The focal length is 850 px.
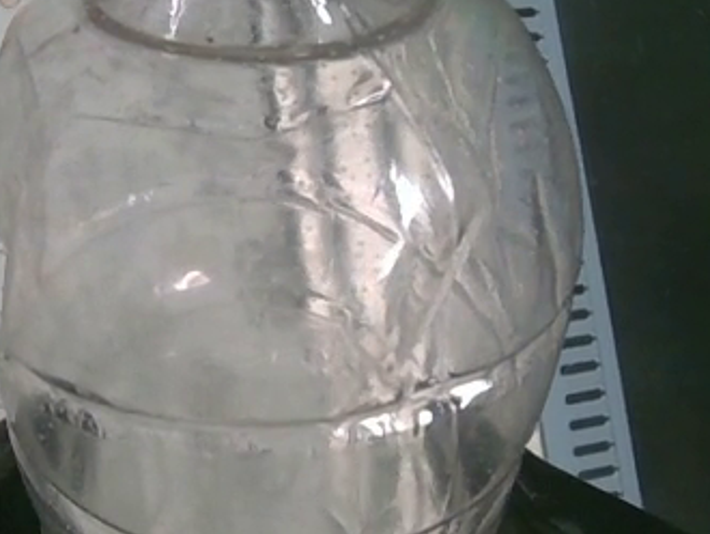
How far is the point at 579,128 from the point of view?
1.251ft

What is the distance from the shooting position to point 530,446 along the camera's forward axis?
1.172ft

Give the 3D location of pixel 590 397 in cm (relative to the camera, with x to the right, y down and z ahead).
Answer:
(9.8, 5.5, 36.8)

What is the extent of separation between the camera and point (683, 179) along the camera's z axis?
39.4 centimetres

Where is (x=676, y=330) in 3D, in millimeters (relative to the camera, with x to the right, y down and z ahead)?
(138, 28, 384)

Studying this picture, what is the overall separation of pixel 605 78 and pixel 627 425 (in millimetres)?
151

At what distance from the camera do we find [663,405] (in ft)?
1.241

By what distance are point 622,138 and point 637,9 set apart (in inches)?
2.37

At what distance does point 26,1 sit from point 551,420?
27.0 cm

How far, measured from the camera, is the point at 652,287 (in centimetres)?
38.3

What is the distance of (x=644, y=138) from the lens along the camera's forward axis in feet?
1.280

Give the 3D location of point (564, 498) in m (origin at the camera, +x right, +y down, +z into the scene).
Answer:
(0.023, 0.026, 0.097)

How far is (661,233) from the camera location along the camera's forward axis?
0.387m

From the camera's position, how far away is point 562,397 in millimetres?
364

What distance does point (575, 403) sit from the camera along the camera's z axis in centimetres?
36.5
